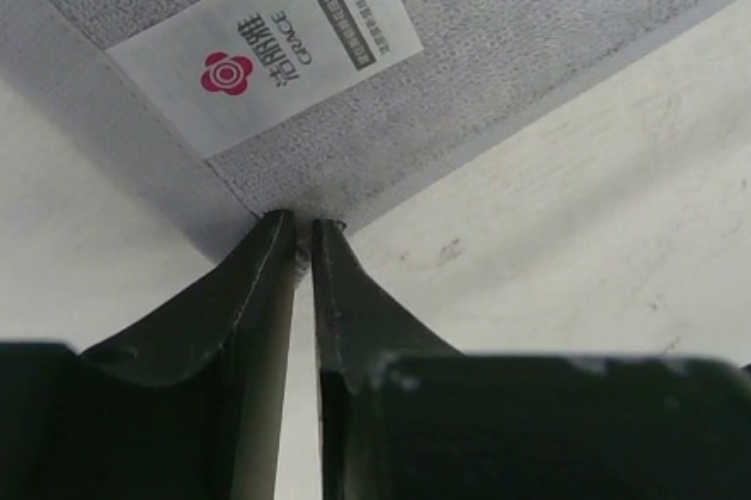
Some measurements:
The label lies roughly 48mm from the fingertips.
